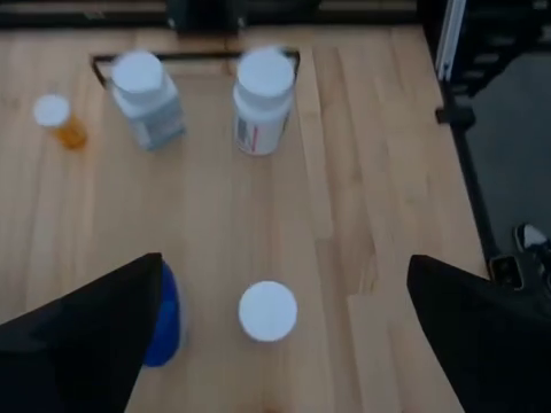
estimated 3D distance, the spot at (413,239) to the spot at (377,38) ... 342 mm
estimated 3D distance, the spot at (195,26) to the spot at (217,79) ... 241 mm
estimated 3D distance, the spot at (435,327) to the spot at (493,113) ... 1775 mm
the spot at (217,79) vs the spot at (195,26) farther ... the spot at (195,26)
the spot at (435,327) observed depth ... 97 mm
